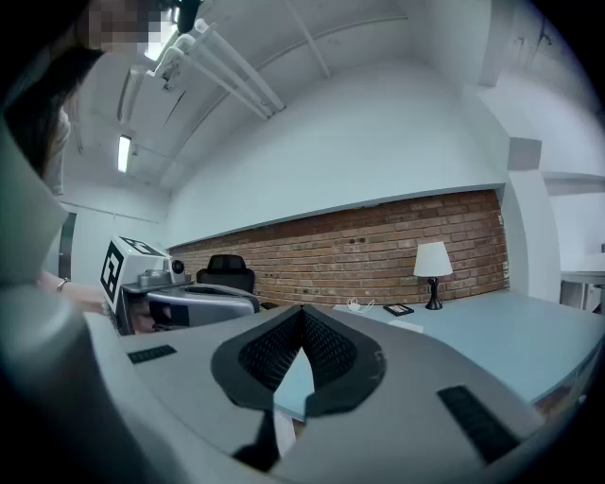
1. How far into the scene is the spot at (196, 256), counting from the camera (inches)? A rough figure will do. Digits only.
80
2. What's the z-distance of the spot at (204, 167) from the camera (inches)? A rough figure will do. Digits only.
81
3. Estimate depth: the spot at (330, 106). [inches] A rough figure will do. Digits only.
40
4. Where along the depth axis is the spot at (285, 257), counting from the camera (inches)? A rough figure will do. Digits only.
47
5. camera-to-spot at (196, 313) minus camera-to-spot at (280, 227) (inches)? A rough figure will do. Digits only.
-46
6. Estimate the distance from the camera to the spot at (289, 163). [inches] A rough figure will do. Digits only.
45
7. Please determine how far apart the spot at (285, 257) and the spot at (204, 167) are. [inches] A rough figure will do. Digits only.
88
